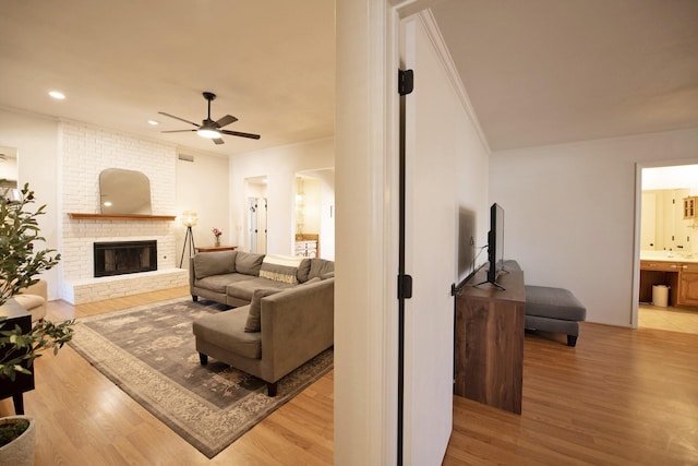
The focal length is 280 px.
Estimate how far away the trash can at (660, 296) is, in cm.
456.6
